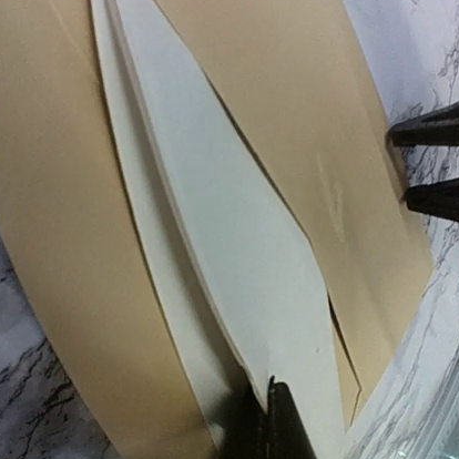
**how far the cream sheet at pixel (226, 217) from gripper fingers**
~5.2 centimeters

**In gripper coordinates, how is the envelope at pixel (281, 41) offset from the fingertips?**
right by 0.4 centimeters, up by 8.7 centimeters, forward by 6.8 centimeters

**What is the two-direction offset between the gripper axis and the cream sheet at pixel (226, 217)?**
left by 1.2 centimeters, up by 4.0 centimeters

